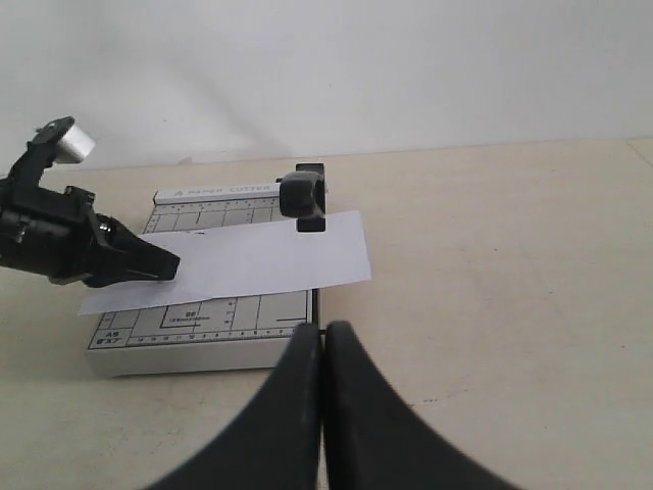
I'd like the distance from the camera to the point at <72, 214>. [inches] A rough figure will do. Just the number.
14

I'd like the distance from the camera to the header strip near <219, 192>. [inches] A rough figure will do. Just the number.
22

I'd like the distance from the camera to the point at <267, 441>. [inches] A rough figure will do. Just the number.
3

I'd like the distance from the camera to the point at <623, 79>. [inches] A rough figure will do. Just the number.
25

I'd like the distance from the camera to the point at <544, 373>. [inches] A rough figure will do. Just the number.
15

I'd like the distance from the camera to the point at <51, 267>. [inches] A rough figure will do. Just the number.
14

